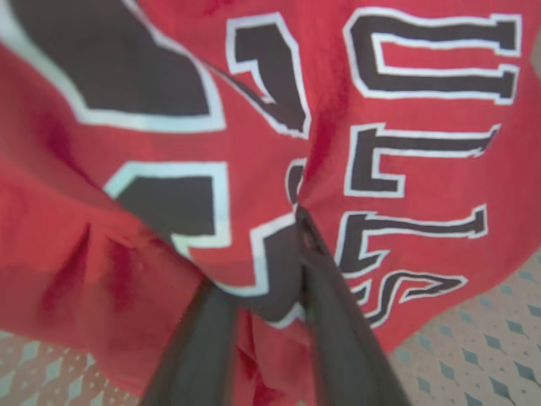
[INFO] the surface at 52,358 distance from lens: 11.6 centimeters
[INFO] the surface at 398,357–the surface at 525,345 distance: 5.2 centimeters
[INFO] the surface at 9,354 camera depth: 10.4 centimeters
